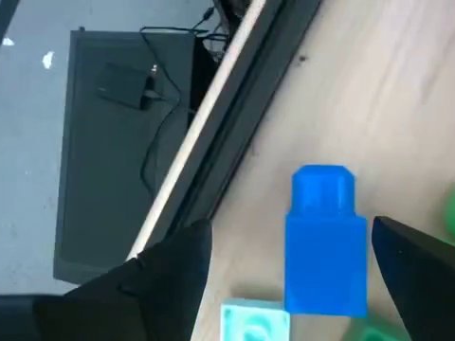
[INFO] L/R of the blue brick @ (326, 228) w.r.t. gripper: right
